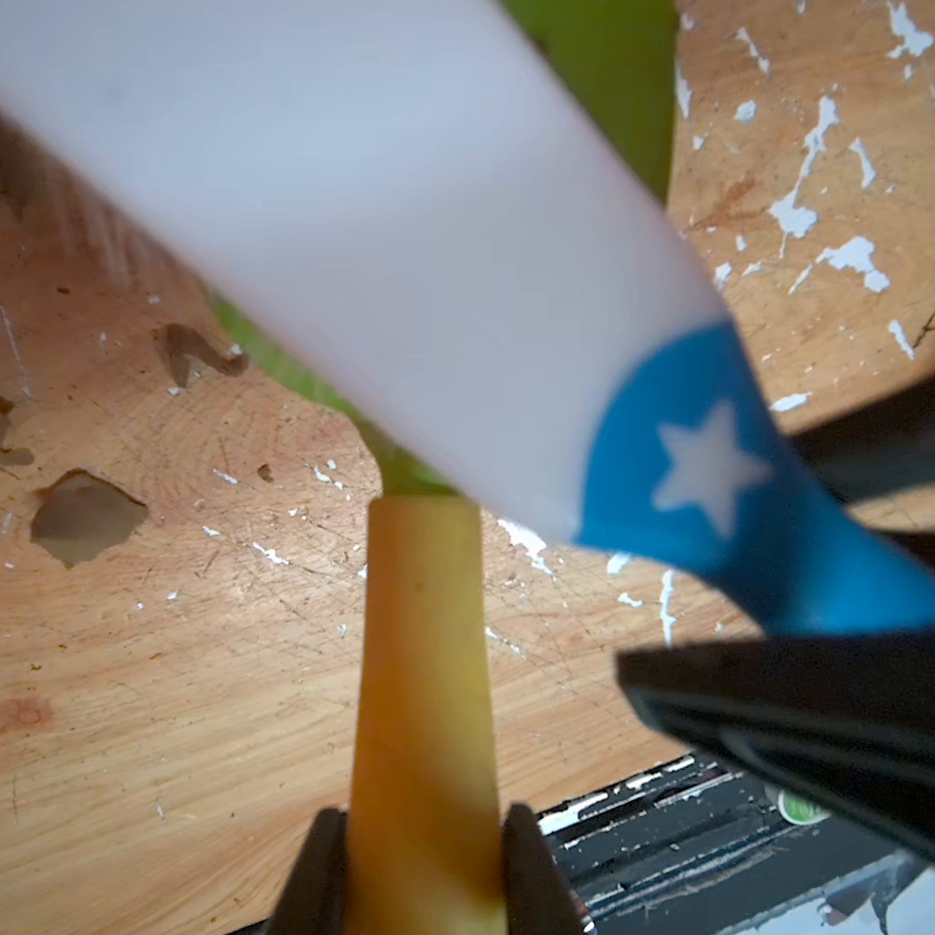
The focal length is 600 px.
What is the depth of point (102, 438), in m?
0.165
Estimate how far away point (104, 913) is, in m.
0.219
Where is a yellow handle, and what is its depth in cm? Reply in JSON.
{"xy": [426, 895], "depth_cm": 7.1}
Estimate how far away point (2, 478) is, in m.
0.163
